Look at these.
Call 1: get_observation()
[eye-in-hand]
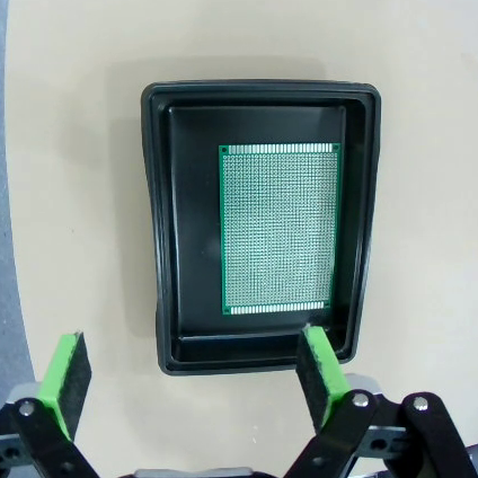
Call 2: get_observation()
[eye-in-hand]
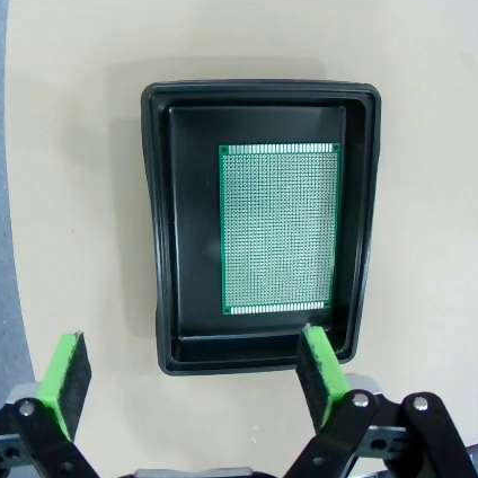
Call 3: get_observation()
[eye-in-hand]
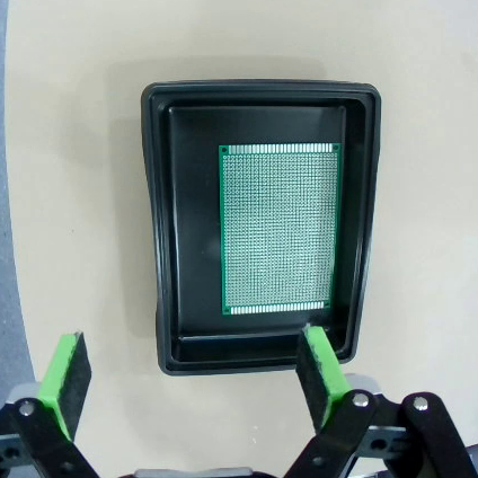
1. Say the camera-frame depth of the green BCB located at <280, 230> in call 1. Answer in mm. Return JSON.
{"answer_mm": 264}
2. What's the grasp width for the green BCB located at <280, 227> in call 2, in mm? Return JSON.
{"answer_mm": 79}
